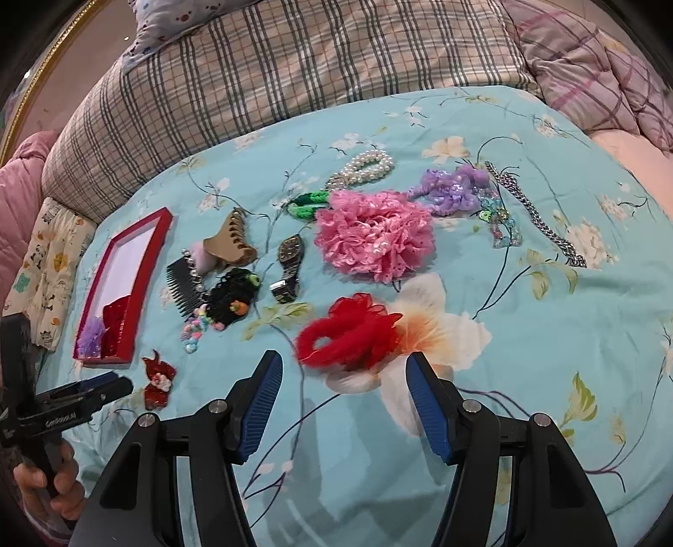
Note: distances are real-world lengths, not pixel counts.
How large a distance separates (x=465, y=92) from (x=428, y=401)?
0.497m

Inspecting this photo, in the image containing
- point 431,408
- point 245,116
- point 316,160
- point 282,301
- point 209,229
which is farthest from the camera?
point 245,116

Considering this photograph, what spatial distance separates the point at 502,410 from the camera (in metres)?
0.111

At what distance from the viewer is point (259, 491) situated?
0.398 feet

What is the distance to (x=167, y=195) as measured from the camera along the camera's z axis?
41.0cm

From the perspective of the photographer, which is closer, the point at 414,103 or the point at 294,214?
the point at 294,214

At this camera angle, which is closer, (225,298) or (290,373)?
(290,373)

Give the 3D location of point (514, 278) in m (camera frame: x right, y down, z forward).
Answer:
(0.127, -0.008, 0.160)

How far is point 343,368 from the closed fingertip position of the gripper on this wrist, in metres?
0.033

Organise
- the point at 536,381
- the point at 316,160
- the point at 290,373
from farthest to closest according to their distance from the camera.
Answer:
1. the point at 316,160
2. the point at 290,373
3. the point at 536,381

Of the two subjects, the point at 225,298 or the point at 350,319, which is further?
the point at 225,298

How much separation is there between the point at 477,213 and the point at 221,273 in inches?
11.19

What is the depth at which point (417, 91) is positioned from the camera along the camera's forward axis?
39.4cm

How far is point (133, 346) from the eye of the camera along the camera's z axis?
271mm

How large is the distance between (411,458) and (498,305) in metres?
0.112

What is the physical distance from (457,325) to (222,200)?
384 millimetres

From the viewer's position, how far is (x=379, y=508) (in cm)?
9.9

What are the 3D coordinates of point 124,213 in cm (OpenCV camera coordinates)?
(-53.8, -18.7, 45.8)

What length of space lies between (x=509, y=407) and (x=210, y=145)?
61.1cm

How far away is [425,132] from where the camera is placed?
0.923 ft

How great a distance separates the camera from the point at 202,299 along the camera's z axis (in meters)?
0.279

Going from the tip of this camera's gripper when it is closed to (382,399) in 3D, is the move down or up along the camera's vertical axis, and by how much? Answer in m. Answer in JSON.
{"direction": "down", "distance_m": 0.026}

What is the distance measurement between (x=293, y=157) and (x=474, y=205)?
0.266 metres

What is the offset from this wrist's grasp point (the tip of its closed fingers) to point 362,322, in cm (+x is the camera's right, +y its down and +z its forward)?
(1.2, -1.6, 3.2)

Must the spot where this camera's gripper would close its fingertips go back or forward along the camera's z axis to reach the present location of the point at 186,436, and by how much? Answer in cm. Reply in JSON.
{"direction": "back", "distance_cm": 6.8}

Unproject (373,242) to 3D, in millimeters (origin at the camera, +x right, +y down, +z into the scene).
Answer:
(23, -34, 187)

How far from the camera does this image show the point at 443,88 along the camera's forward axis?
0.348 metres
